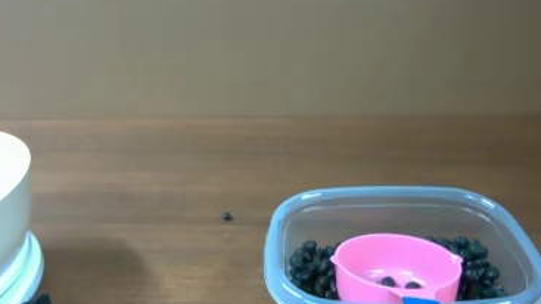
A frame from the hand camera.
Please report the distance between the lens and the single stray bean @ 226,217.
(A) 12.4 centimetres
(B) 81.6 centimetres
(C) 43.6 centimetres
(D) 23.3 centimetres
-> (C)
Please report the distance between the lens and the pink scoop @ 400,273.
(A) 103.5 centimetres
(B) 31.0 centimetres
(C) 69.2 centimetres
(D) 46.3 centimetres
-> (B)
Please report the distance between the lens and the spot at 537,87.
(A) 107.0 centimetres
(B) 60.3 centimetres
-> (B)
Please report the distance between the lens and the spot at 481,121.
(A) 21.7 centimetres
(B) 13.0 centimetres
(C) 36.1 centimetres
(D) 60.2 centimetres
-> (D)
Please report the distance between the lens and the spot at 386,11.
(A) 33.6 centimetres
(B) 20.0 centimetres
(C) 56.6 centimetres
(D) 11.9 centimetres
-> (C)
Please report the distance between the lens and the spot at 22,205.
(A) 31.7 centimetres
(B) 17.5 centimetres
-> (A)
